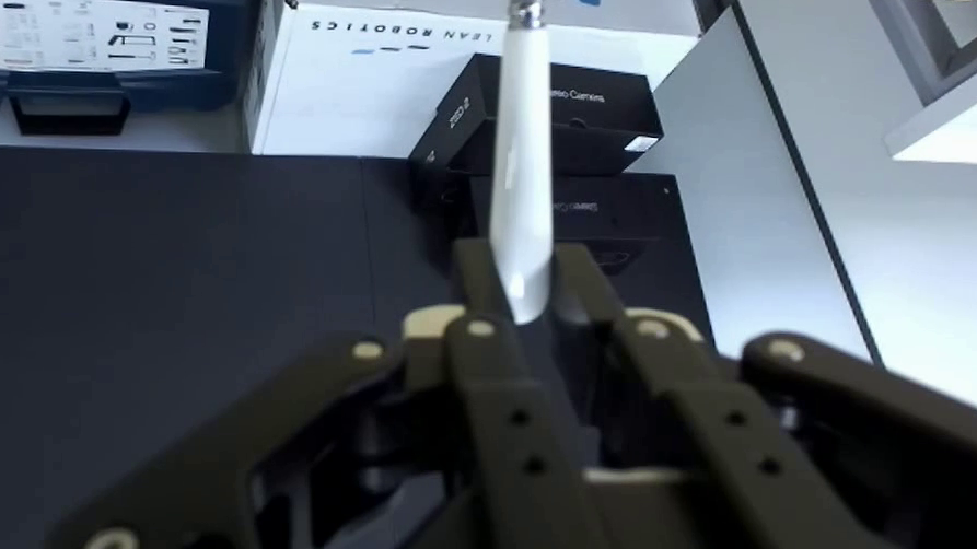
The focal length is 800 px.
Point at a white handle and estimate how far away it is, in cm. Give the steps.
Location: (520, 230)
Opposite edges: (520, 28), (520, 323)
Size in the image = 323 − 28 = 295 px
Physical size ≈ 5.9 cm
Distance from the camera = focal length × physical size / size in the image = 800 × 5.9 / 295 = 16.0 cm
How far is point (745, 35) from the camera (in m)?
1.299
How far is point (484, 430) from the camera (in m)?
0.096
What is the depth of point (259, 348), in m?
0.825
